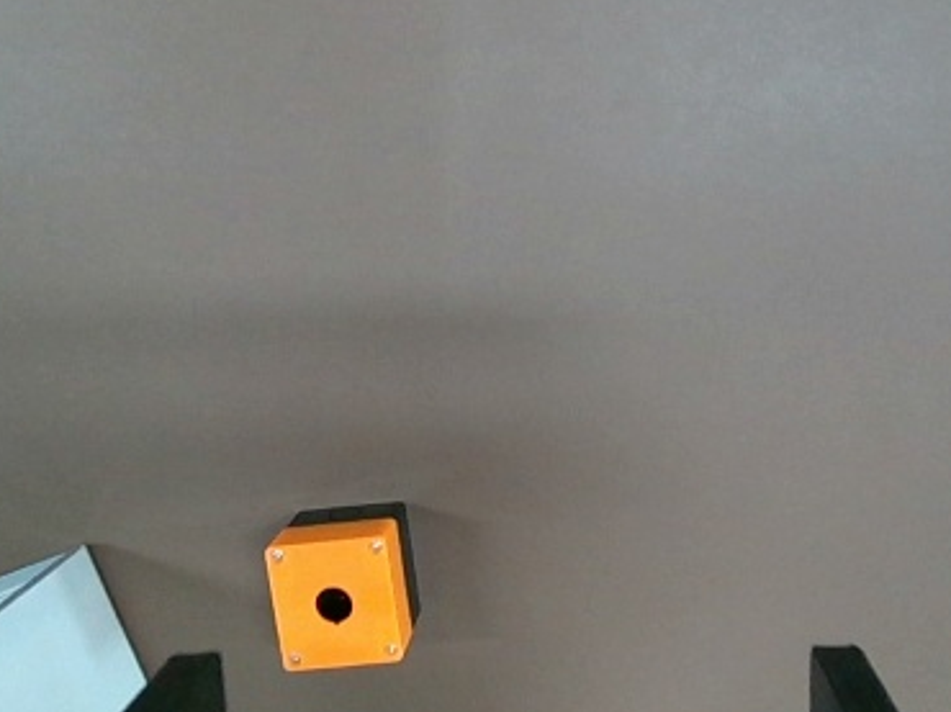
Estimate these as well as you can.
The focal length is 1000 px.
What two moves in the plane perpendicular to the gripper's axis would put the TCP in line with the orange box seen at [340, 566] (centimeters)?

left: 12.8, then down: 14.3

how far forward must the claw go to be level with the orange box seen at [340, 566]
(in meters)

0.406

